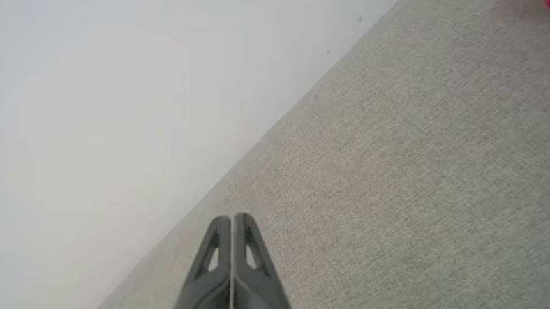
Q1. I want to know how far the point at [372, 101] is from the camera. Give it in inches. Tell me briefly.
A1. The depth is 11.9 inches.

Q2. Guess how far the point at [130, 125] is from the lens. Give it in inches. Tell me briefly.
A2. The depth is 19.6 inches.

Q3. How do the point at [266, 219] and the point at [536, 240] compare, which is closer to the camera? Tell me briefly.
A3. The point at [536, 240] is closer.

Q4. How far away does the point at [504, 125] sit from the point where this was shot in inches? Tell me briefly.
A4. 8.1 inches from the camera.

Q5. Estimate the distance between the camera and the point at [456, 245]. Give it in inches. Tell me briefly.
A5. The depth is 7.3 inches.

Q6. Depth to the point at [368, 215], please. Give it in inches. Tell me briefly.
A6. 9.2 inches or so.

